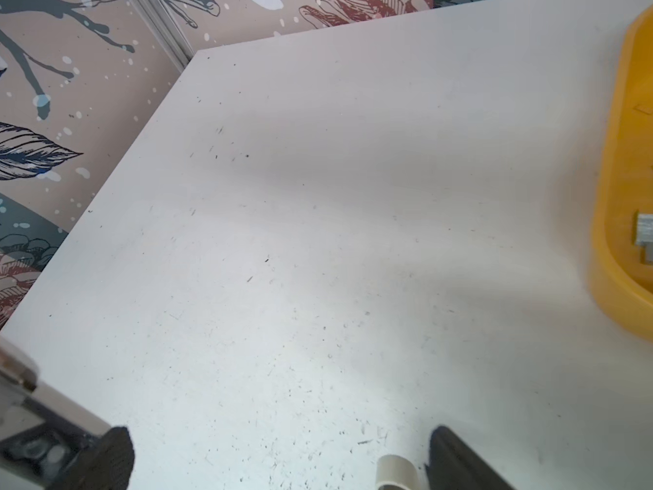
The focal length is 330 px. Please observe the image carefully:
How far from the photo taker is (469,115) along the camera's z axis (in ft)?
1.22

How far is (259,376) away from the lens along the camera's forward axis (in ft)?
0.99

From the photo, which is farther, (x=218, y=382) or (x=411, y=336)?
(x=218, y=382)

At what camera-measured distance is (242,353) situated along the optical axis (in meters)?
0.32

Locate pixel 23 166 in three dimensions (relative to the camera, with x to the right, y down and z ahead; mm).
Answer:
(-549, -134, 523)

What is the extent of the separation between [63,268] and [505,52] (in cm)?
68.6

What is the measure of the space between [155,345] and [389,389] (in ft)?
0.87

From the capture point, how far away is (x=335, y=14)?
0.56 m

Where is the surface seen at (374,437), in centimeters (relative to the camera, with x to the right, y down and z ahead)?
(3.5, 13.6, 25.2)

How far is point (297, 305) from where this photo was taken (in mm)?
326

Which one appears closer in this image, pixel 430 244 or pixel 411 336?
pixel 411 336

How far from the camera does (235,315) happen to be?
0.34 metres

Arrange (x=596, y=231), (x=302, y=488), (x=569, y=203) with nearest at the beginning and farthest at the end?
(x=596, y=231), (x=302, y=488), (x=569, y=203)

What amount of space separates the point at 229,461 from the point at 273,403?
0.195 ft

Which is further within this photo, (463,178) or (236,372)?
(463,178)

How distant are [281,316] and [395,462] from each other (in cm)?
16.8

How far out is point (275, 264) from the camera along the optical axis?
1.178ft

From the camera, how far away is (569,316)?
0.839ft

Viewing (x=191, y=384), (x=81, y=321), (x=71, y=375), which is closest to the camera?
(x=191, y=384)

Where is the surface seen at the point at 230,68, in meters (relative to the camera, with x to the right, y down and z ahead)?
(-0.185, -0.315, 0.614)

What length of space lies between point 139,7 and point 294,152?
1.763 feet

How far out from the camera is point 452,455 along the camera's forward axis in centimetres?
8.6

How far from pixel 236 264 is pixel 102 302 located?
0.22 metres
